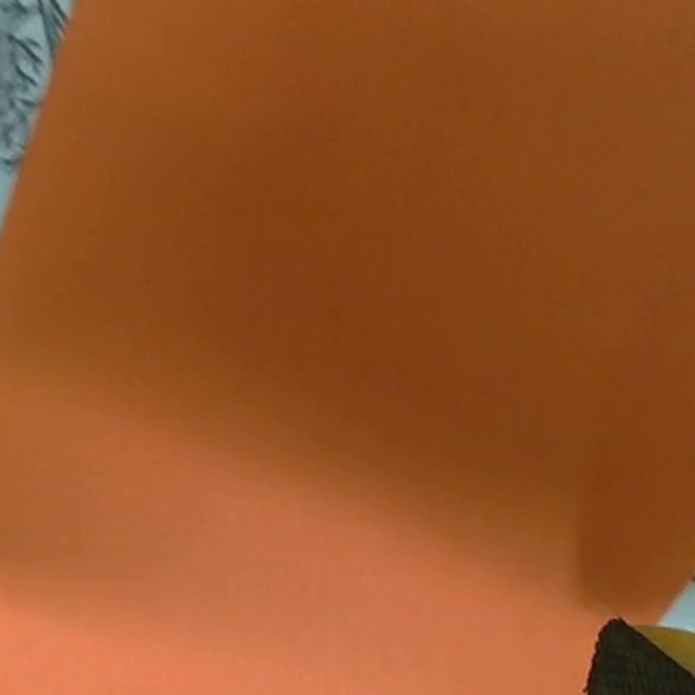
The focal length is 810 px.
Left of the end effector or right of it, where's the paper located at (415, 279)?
right
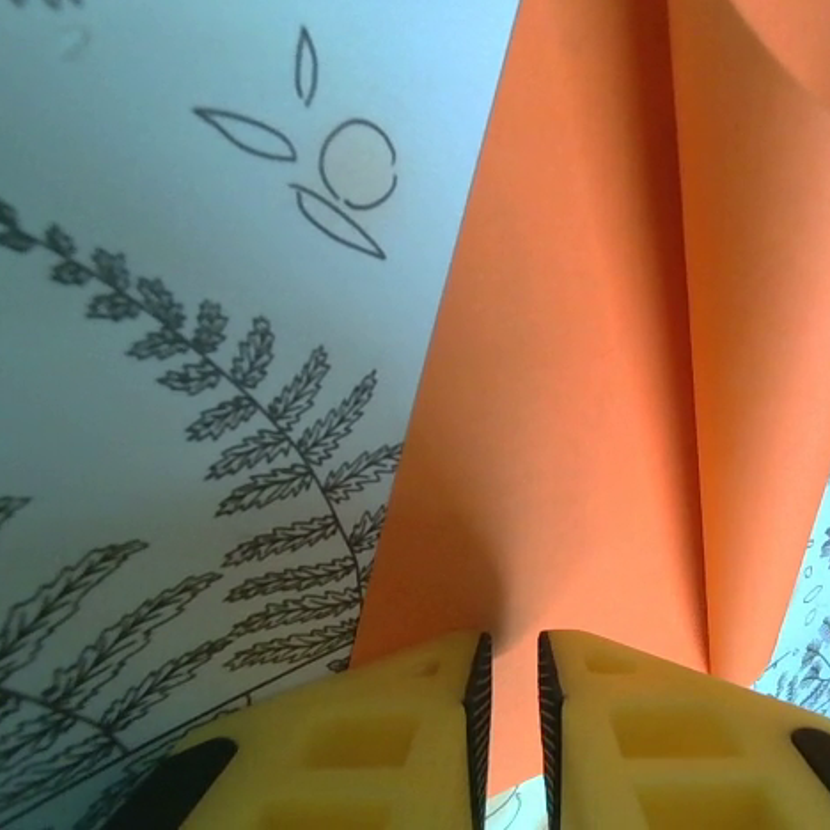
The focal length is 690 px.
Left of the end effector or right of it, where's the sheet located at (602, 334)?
right
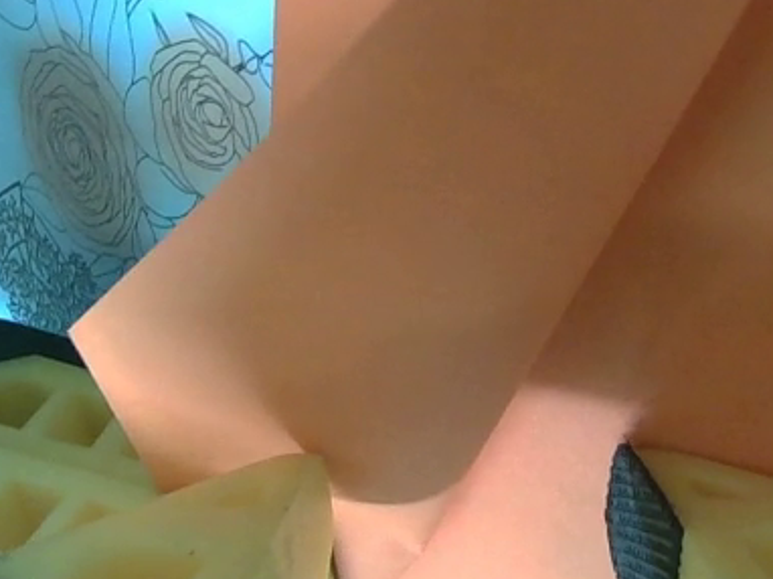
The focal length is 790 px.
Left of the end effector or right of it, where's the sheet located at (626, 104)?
right
